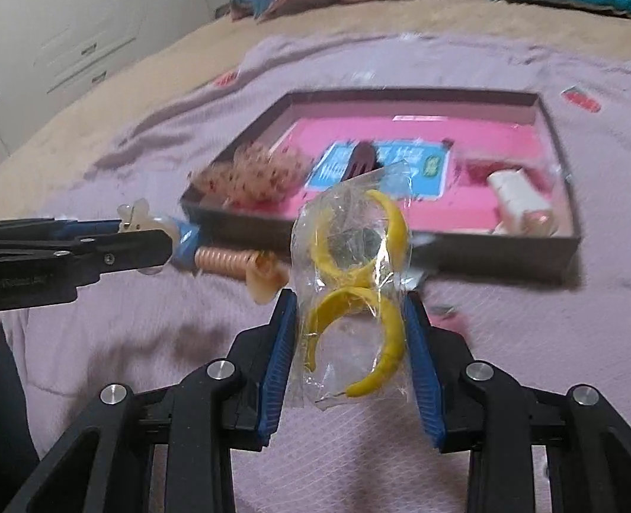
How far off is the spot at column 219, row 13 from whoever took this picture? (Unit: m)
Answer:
2.212 m.
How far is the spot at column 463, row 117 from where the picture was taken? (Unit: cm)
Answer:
35.8 cm.
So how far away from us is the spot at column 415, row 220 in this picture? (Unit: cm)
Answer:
27.1 cm.
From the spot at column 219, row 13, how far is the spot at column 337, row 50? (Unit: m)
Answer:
2.281 m.
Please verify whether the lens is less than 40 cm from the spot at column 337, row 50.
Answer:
Nope.
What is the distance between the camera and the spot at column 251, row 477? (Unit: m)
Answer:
0.170 m.
